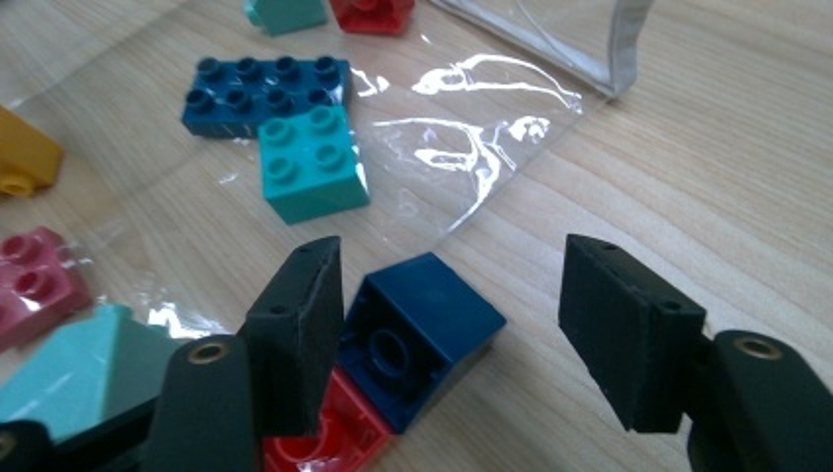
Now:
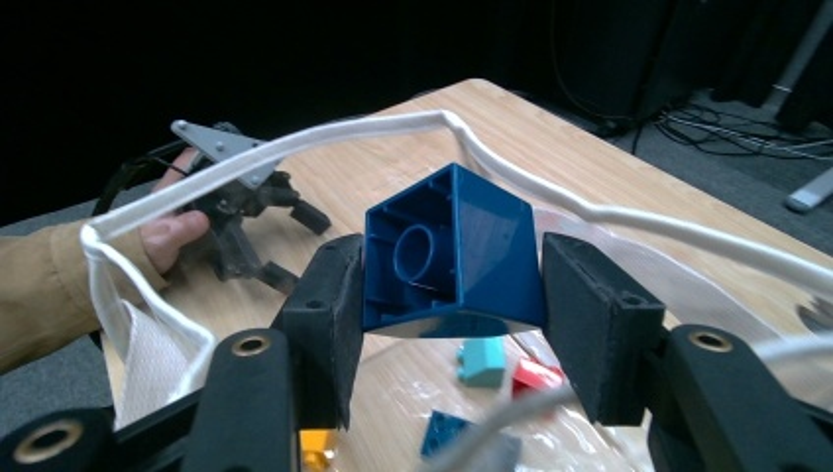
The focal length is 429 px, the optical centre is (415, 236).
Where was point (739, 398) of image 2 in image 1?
on the gripper
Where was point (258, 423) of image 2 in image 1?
on the gripper
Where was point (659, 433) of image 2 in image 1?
on the gripper
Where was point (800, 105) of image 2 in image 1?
out of view
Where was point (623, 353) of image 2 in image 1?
on the gripper
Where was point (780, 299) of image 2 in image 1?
out of view
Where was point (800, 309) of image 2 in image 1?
out of view
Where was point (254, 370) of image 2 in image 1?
on the gripper
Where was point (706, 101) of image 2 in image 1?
out of view
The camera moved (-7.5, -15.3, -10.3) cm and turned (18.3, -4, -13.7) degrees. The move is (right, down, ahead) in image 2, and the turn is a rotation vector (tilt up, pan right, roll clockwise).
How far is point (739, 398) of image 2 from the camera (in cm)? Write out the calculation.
In image 1: it moves with the camera, so can't triangulate
Depth ≈ 5.3 cm
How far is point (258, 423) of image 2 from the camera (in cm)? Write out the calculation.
In image 1: it moves with the camera, so can't triangulate
Depth ≈ 5.1 cm
